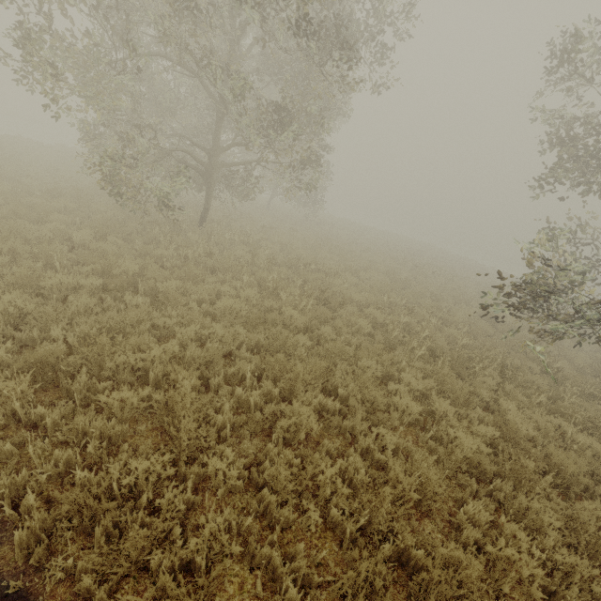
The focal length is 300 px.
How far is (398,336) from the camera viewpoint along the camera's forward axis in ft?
29.2

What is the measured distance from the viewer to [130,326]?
17.5 ft

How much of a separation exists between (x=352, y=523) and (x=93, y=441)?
130 inches

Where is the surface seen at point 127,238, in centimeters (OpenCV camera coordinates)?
(-608, -216, 1054)

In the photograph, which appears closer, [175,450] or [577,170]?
[175,450]

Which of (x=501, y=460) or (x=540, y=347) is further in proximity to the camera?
(x=540, y=347)

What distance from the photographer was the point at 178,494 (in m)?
3.49

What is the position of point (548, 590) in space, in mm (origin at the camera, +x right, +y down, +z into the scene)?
(2970, 3465, 3594)

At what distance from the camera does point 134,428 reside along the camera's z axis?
4078 mm

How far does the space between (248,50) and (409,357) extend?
12.3 metres

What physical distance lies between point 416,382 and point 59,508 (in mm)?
6216

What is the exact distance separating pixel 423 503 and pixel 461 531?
0.53 m

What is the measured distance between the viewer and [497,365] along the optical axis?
849 cm

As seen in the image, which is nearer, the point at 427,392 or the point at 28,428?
the point at 28,428

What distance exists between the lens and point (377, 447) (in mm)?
4957

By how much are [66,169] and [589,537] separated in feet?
74.8

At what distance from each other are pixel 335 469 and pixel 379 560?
38.8 inches

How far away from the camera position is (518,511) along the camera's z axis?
4.49 m

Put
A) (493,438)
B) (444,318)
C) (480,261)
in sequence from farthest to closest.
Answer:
1. (480,261)
2. (444,318)
3. (493,438)

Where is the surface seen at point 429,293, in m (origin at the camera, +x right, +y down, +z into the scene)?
(6.70, -0.37, 15.59)

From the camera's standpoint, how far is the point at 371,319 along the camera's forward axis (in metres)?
9.35

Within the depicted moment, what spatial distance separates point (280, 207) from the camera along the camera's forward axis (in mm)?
30750

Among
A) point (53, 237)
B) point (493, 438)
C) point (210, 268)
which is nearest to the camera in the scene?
point (493, 438)
